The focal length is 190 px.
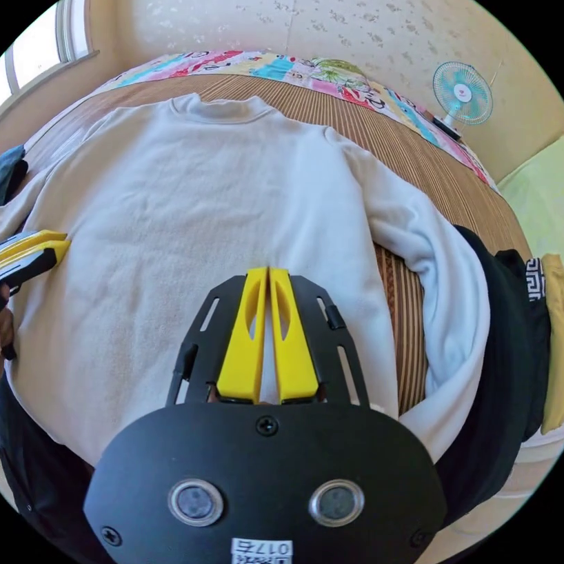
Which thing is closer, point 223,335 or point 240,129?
point 223,335

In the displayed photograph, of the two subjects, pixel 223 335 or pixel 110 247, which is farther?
pixel 110 247

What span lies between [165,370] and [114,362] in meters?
0.047

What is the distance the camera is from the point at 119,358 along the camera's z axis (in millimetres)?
113

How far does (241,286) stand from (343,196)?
14.8 cm

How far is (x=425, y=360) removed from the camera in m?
0.168

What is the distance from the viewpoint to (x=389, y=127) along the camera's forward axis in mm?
403

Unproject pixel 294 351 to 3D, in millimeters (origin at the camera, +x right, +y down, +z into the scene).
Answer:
(5, 27, 74)

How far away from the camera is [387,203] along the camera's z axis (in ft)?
0.677

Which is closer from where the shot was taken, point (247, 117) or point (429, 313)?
point (429, 313)

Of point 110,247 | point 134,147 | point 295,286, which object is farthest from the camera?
point 134,147

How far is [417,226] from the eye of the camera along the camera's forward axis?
0.191 meters

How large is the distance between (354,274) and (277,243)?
75mm

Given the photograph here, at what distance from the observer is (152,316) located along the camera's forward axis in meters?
0.133

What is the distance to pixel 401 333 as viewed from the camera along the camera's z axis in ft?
0.573

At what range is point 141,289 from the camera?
0.137 metres

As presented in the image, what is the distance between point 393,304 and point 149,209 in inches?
10.72

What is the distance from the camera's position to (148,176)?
17.6cm

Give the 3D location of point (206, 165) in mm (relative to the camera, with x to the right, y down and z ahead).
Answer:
(-90, -141, 199)

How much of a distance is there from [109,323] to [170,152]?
0.220 metres

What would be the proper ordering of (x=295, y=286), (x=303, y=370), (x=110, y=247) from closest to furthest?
(x=303, y=370) < (x=295, y=286) < (x=110, y=247)

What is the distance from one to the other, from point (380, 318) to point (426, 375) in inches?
4.31

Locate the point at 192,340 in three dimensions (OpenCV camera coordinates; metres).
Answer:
(-0.037, 0.025, 0.074)
